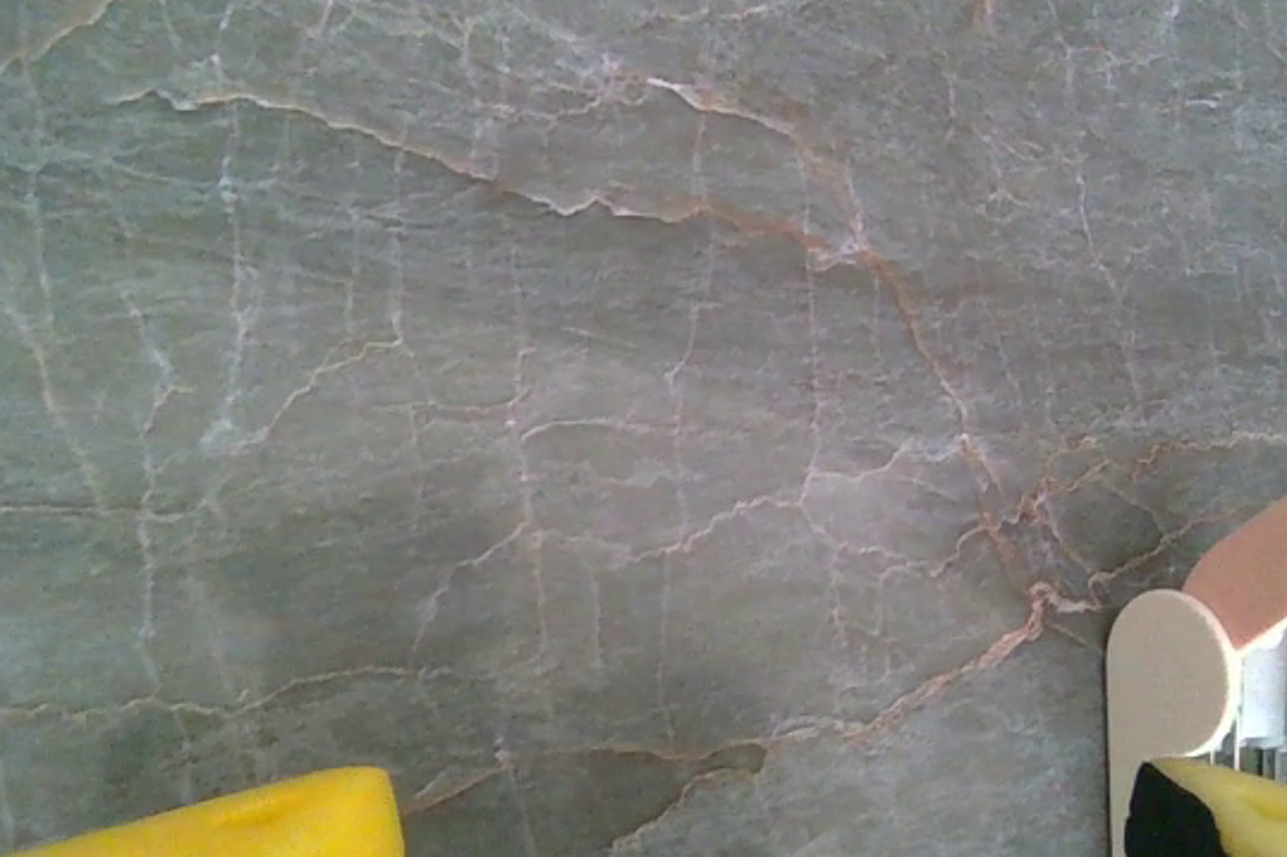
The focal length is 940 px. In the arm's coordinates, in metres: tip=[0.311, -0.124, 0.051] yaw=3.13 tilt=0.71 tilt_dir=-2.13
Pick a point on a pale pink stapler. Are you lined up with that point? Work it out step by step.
Pale pink stapler: at (1230, 666)
Going straight down, the gripper lands at: (646, 752)
Error right in the image ≈ 0.081 m
Error up in the image ≈ 0.010 m
Image right, in the arm's axes = (cos(yaw), sin(yaw)) = (cos(3.13), sin(3.13)) = (-1.000, 0.012)
Image up, in the arm's axes = (-sin(yaw), cos(yaw)) = (-0.012, -1.000)
Move = error right · image right + error up · image up = 0.081 · (-1.000, 0.012) + 0.010 · (-0.012, -1.000) = (-0.081, -0.009) m
Target = tip + move = (0.311, -0.124) + (-0.081, -0.009) = (0.230, -0.133) m
Length of the move = √((-0.081)² + (-0.009)²) = 0.081 m
Lined up (within 0.02 m)? 0.081 ≥ 0.02, so no
